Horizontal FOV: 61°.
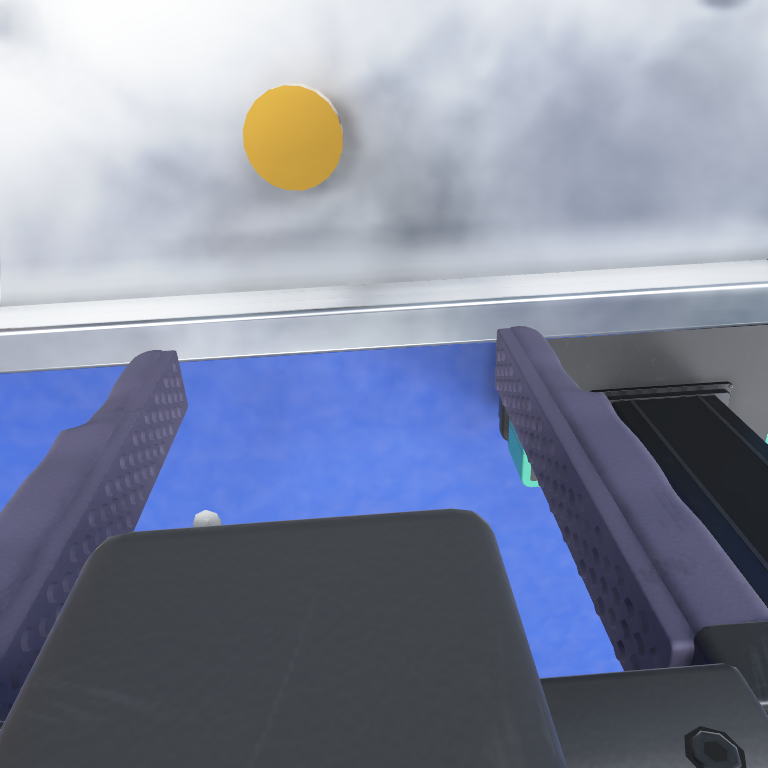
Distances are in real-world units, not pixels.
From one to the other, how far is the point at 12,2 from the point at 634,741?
0.707ft

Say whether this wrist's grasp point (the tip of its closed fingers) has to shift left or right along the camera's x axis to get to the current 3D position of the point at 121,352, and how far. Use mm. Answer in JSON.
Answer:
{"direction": "left", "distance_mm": 68}

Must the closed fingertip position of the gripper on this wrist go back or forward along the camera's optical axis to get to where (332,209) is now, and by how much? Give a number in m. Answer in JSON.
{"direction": "forward", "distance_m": 0.035}

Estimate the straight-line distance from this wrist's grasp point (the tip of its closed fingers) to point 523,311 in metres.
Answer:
0.064

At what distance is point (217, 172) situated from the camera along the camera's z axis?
19.6 cm

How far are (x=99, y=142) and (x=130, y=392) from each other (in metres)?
0.092

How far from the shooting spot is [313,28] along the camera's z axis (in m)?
0.180

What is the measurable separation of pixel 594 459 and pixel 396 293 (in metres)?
0.107

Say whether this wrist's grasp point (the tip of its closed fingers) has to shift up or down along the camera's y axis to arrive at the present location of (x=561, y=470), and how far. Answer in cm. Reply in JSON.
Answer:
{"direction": "down", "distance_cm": 2.0}

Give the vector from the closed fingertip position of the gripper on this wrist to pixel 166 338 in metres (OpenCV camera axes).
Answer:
(-0.054, -0.010, 0.027)

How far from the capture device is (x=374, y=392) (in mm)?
1210

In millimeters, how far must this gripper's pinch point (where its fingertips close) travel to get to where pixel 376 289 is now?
48

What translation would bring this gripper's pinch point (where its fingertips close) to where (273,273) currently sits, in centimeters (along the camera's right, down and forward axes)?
(-2.5, -3.2, 4.3)

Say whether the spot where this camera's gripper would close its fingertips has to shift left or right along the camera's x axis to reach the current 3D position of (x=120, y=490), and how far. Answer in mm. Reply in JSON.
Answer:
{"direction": "left", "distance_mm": 38}

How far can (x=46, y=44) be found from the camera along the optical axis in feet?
0.585

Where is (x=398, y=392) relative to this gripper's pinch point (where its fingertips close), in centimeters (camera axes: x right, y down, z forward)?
(3.9, 2.0, 104.4)

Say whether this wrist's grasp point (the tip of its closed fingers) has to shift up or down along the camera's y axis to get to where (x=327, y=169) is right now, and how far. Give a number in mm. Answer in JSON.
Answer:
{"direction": "up", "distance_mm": 58}

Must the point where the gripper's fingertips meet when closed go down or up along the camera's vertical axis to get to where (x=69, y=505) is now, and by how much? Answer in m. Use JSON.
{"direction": "down", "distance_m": 0.024}

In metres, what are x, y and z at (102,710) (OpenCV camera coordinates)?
(-0.016, 0.018, 0.036)

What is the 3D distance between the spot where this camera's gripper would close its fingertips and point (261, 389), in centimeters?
104.9
